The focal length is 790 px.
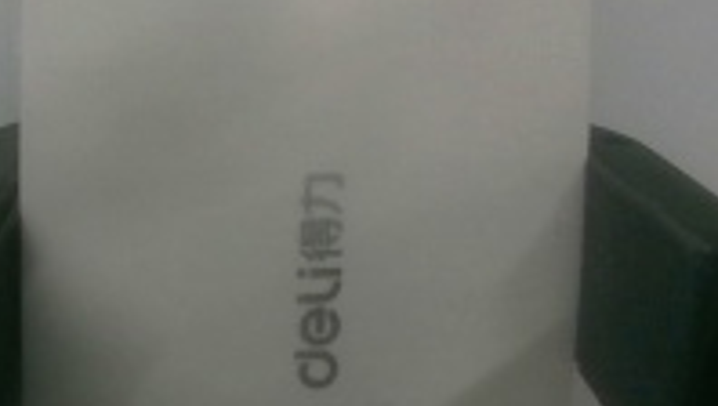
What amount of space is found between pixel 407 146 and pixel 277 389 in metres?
0.029

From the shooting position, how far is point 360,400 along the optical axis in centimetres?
8.8

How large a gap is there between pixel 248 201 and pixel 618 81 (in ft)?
0.248

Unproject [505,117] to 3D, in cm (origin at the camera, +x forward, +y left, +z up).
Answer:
(9.0, -1.6, 1.0)

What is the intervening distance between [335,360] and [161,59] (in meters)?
0.037

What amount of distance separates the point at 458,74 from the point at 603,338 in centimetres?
3.2

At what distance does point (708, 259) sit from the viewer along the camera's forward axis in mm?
76

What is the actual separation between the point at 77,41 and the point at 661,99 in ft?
0.325

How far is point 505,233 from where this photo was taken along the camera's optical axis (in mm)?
91

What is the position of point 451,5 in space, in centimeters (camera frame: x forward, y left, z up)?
(8.7, -1.0, 2.2)

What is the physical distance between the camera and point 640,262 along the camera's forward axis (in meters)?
0.085

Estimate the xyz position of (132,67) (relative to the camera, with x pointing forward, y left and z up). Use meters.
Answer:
(0.079, 0.024, 0.014)

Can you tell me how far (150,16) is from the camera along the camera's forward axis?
0.078m

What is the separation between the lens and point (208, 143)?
8.1 centimetres

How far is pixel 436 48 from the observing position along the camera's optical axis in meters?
0.087

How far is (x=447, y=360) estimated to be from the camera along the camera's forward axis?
9.0cm

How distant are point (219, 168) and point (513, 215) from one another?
33 mm

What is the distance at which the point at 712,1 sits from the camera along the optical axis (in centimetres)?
13.9
